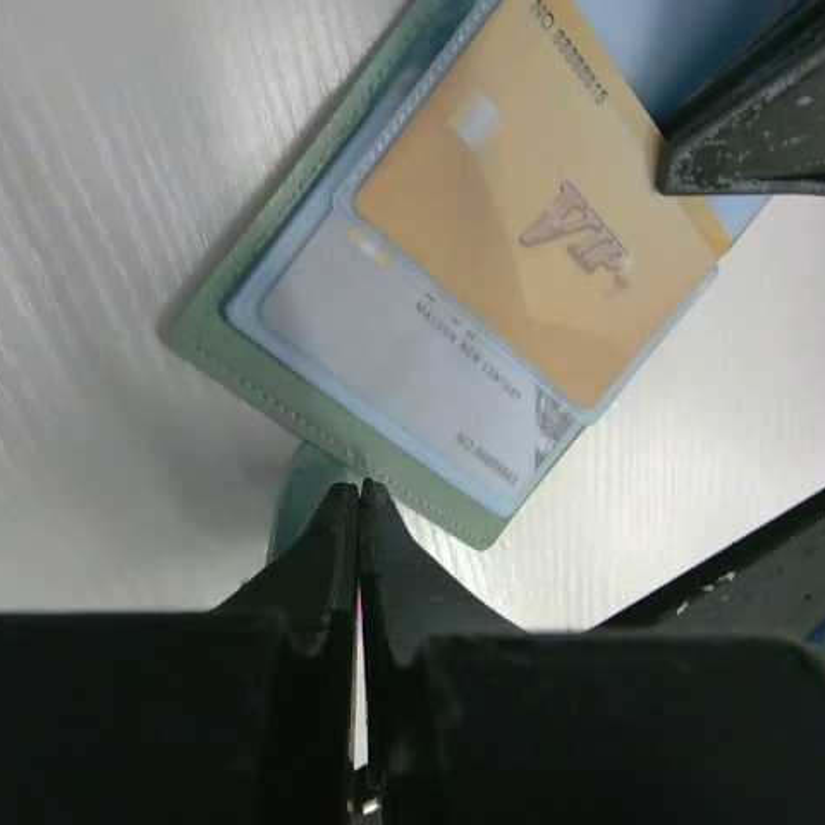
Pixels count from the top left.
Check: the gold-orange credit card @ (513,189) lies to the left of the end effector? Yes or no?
no
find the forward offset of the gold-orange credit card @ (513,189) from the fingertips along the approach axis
0.041 m
